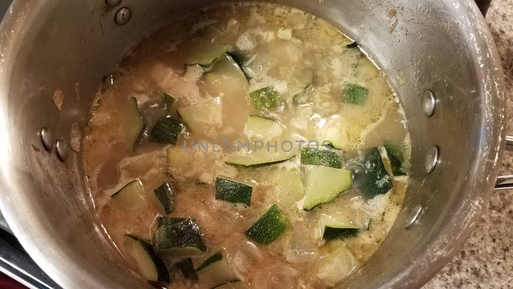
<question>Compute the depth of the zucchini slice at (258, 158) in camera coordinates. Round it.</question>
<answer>0.32 m</answer>
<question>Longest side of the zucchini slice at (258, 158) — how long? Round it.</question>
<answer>0.04 m</answer>
